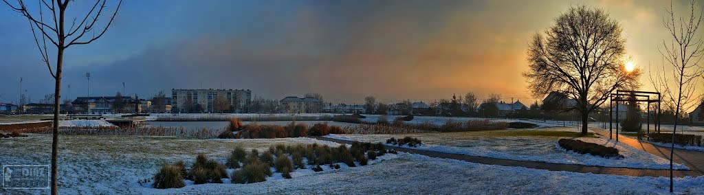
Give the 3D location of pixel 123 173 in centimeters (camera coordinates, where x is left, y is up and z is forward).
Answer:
(598, -199, 1059)

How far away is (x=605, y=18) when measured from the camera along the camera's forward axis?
89.5 feet

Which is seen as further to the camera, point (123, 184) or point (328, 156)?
point (328, 156)

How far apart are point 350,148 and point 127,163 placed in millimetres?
8164

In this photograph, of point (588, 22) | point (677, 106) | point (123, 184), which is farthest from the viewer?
point (588, 22)

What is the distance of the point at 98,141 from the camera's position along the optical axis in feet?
58.8

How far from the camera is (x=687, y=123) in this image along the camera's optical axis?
5434 centimetres

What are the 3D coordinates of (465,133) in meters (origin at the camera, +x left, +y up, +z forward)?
(-8.73, -2.79, 31.25)

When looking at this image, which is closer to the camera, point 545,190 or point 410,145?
point 545,190

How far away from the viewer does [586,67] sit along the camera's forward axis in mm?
27938

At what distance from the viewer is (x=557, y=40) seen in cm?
2859

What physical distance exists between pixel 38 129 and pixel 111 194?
29.0 meters

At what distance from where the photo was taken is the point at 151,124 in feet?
189

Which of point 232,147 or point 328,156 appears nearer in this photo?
point 328,156

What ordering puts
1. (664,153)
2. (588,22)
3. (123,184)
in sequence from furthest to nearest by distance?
1. (588,22)
2. (664,153)
3. (123,184)

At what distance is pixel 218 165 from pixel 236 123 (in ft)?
74.2

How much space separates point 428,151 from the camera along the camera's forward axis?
18047 mm

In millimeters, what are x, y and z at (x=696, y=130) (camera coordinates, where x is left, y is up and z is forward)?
(-30480, -2948, 35781)

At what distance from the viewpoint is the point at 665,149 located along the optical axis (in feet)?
60.1

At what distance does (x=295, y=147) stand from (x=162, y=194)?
8.10 meters

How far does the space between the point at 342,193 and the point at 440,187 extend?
8.00 feet

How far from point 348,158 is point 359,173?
206 cm

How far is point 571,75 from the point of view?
94.0ft
